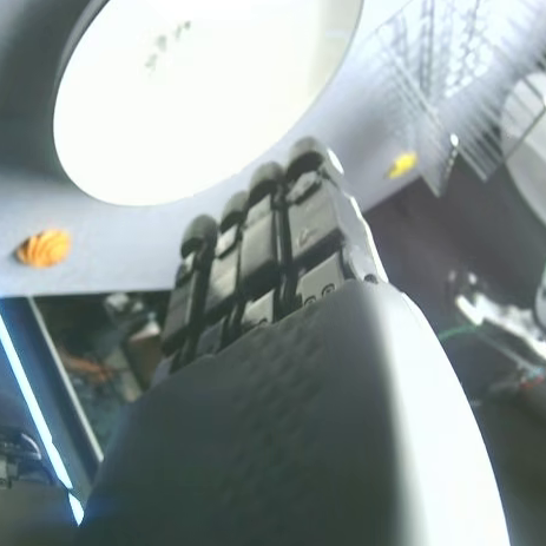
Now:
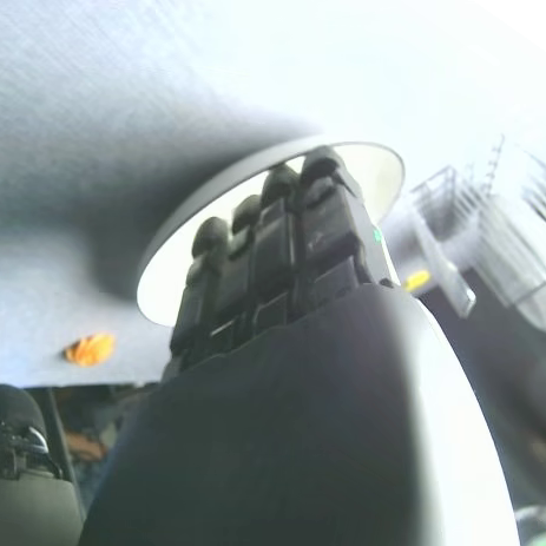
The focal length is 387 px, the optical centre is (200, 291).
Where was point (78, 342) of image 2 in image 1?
[27, 240]
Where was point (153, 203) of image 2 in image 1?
[55, 34]
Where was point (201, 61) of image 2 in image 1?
out of view
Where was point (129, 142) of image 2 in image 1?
out of view
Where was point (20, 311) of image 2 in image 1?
out of view
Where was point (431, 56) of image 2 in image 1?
out of view
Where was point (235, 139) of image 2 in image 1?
out of view
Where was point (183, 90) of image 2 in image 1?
out of view
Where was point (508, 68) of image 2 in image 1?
out of view
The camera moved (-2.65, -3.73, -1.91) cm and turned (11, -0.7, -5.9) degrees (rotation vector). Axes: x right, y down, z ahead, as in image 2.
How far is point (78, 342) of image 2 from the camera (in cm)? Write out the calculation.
Same point in image 1: (27, 240)
Lens distortion: small
Corrected for the turn = (27, 240) rotated by (-11, 0.7, 5.9) degrees = (37, 298)
Disparity in y = 298 - 342 = -44 px
Pixels from centre = 298 - 291 = 7 px
Depth = (focal length * move down - pixels from centre * move ahead) / disparity = (387 * (-3.73) - 7 * (-1.91)) / (-44) = (-1443.51 - (-13.37)) / (-44) = -1430.14 / (-44) = 32.5 cm
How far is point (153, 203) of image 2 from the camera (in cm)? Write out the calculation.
Same point in image 1: (55, 34)
Lens distortion: small
Corrected for the turn = (55, 34) rotated by (-11, 0.7, 5.9) degrees = (95, 119)
Disparity in y = 119 - 203 = -84 px
Pixels from centre = 119 - 291 = -172 px
Depth = (focal length * move down - pixels from centre * move ahead) / disparity = (387 * (-3.73) - (-172) * (-1.91)) / (-84) = (-1443.51 - 328.52) / (-84) = -1772.03 / (-84) = 21.1 cm
